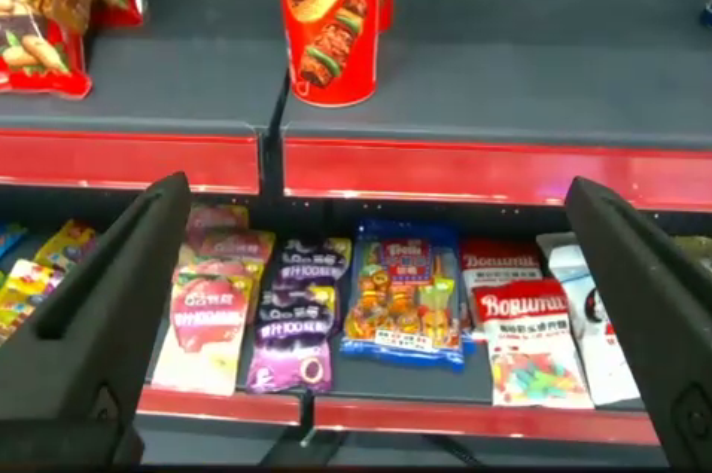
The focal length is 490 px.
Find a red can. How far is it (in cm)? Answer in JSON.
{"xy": [331, 20], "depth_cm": 31.2}
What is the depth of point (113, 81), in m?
0.387
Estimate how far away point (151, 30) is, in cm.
45.9
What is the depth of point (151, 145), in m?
0.338
